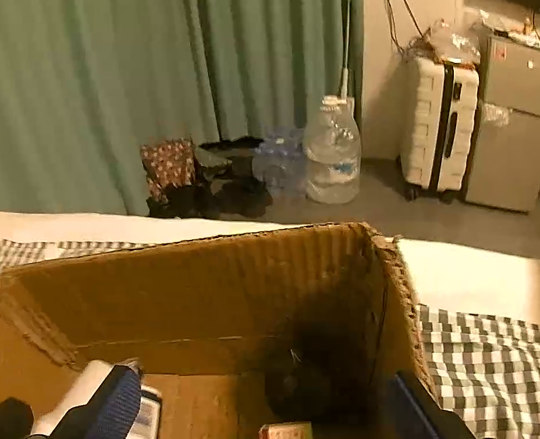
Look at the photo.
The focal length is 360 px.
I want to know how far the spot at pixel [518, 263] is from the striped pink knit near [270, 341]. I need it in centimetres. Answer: no striped pink knit in view
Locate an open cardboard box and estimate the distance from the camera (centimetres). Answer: [176, 291], 21.1 centimeters
